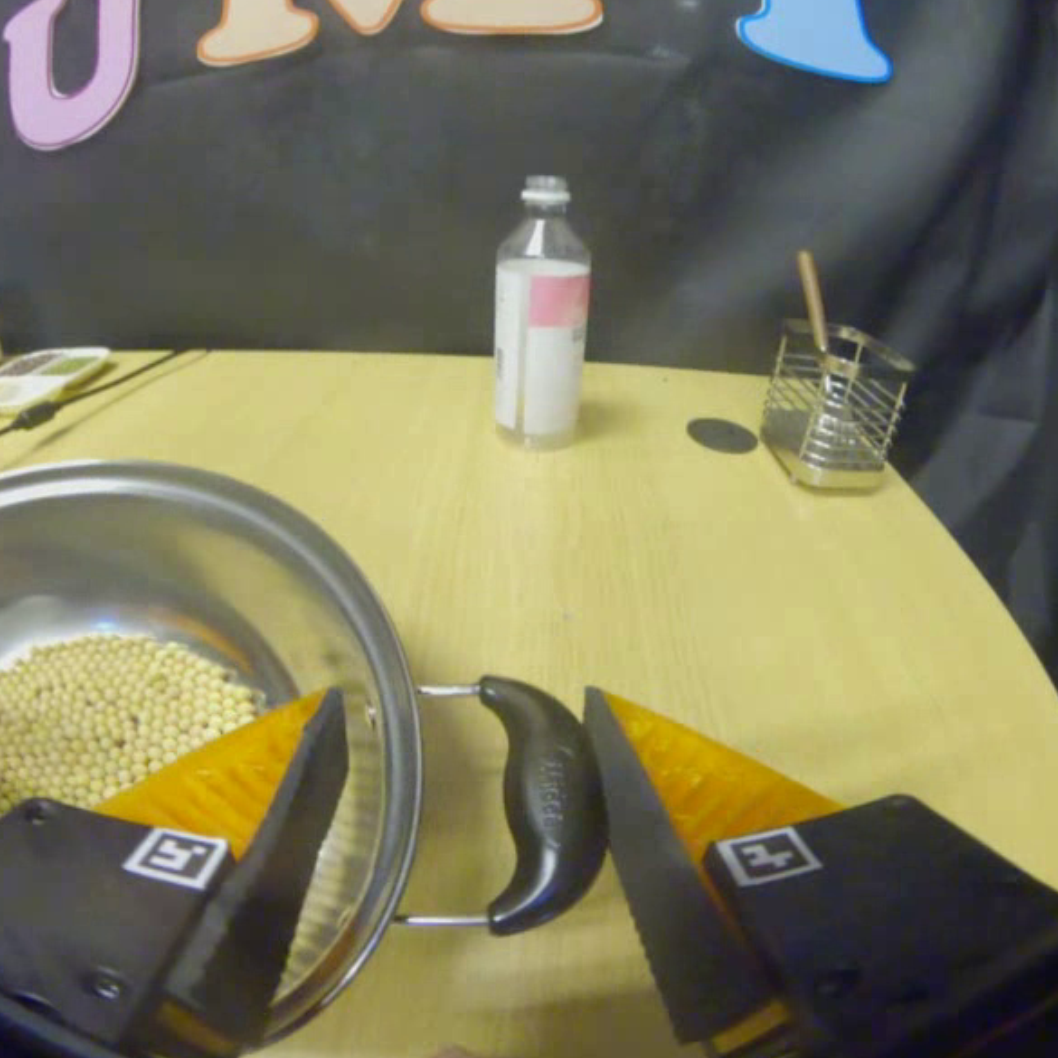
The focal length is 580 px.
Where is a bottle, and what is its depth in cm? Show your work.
Position in the image: (543, 255)
Opposite edges: (496, 310), (587, 313)
Size in pixels = sqrt((587 - 496)**2 + (313 - 310)**2) = 91 px
Real size ~ 5.7 cm
Depth = focal length * real size / size in pixels = 580 * 5.7 / 91 = 36.3 cm
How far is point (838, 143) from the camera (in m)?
0.36
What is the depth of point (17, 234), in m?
0.52
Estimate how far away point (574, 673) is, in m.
0.23
